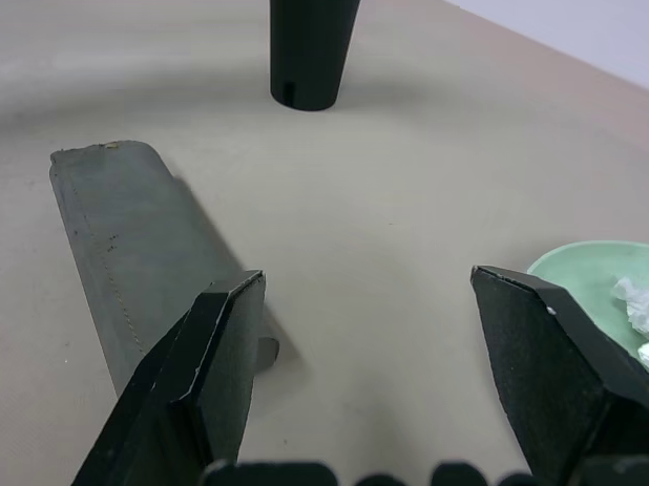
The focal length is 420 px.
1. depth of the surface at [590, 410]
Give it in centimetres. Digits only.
6.1
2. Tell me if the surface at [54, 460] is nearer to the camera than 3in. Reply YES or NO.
NO
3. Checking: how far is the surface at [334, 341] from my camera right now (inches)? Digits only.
7.1
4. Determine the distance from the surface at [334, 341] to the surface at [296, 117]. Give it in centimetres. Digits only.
21.4
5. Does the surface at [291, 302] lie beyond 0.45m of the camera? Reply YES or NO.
NO
